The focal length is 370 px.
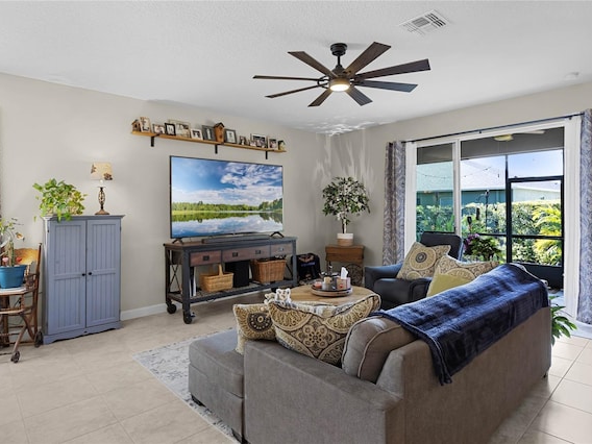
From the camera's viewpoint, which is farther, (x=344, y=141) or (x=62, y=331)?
(x=344, y=141)

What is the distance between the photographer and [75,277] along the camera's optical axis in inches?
146

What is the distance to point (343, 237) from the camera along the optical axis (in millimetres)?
6009

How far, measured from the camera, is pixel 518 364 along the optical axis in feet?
7.25

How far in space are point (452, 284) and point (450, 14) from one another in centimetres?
204

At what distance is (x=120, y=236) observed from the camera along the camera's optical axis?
4003mm

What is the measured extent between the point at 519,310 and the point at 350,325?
4.01ft

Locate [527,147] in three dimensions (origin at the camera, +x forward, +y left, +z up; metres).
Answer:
(5.30, -3.37, 1.08)

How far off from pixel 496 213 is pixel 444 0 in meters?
4.15

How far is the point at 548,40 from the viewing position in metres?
2.93

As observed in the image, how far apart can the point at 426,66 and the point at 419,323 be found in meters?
1.83

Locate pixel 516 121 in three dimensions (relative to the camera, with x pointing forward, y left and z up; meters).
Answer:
(4.42, -2.67, 1.22)

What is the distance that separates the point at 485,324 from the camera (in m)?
1.82

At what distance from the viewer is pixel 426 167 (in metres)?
5.40

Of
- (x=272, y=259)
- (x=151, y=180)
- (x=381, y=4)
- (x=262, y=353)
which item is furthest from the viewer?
(x=272, y=259)

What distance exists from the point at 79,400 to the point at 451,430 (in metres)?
2.36

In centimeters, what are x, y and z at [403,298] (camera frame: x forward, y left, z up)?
(381, -112, -80)

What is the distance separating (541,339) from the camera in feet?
8.35

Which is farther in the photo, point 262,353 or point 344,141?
point 344,141

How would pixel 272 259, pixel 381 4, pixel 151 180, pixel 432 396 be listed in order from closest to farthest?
pixel 432 396, pixel 381 4, pixel 151 180, pixel 272 259

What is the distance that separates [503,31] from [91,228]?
411 centimetres

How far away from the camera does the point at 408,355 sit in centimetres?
138

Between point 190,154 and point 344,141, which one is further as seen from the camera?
point 344,141
